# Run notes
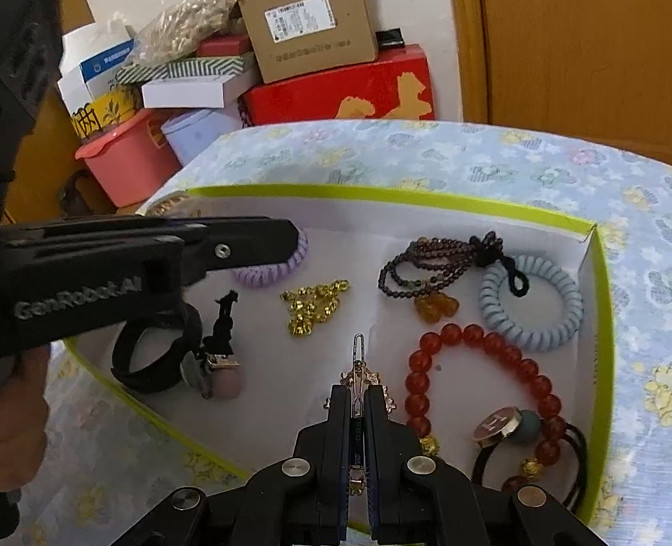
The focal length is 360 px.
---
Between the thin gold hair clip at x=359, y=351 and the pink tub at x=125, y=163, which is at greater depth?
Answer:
pink tub
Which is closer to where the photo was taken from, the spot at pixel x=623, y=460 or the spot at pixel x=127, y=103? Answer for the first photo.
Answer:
spot at pixel x=623, y=460
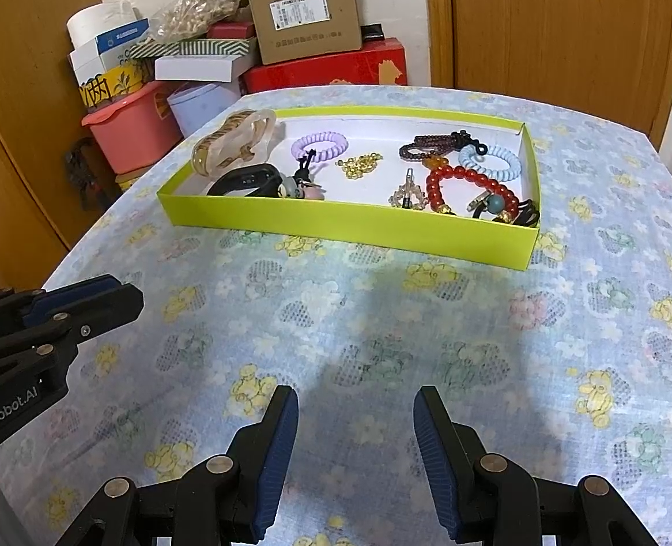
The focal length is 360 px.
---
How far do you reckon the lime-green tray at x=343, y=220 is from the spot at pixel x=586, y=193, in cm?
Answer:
20.2
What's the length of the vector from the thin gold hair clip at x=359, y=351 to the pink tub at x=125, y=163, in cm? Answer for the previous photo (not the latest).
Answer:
80.5
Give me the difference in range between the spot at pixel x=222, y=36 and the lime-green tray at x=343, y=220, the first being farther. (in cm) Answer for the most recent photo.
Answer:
45.5
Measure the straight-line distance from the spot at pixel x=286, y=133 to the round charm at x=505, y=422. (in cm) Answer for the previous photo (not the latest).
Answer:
35.1
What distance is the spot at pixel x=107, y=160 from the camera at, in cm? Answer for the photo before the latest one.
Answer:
68.5
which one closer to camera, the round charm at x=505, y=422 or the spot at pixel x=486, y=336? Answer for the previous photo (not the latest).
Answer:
round charm at x=505, y=422
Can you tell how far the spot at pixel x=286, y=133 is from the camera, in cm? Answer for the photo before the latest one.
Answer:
36.6
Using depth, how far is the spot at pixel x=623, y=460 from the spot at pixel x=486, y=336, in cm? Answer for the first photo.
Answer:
8.3
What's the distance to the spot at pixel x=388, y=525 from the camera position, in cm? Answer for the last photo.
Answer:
11.3
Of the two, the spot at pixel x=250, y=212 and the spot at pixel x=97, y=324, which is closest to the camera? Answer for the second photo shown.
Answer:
spot at pixel x=97, y=324
